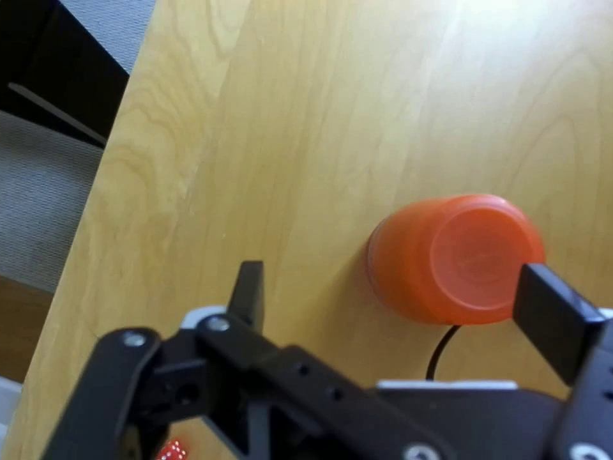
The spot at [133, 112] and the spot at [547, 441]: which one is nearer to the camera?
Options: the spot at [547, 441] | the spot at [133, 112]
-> the spot at [547, 441]
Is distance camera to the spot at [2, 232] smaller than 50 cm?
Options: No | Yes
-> No
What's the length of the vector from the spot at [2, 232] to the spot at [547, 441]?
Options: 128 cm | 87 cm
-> 128 cm
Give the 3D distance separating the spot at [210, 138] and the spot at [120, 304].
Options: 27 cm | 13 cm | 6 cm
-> 13 cm
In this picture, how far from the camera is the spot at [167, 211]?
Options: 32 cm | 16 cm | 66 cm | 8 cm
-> 32 cm
